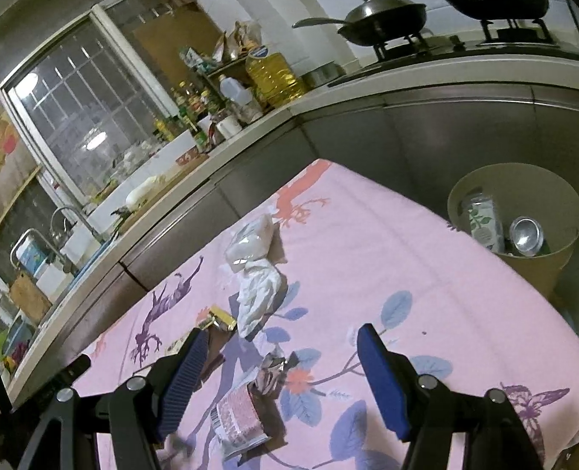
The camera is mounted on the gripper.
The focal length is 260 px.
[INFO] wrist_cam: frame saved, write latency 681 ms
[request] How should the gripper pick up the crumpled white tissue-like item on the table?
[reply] Pinch a raised fold gently and lift slowly so it doesn't tear.
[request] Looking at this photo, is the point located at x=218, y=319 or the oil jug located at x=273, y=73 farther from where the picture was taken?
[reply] The oil jug.
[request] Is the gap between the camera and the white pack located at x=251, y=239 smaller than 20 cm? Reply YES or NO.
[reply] NO.
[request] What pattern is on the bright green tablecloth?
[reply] The tablecloth is pink, with leaves and deer.
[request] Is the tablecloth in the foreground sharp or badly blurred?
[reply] Fairly sharp, with its print clear.
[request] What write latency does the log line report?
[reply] 681 ms
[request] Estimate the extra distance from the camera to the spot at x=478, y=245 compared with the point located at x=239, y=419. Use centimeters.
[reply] 2.8 cm.
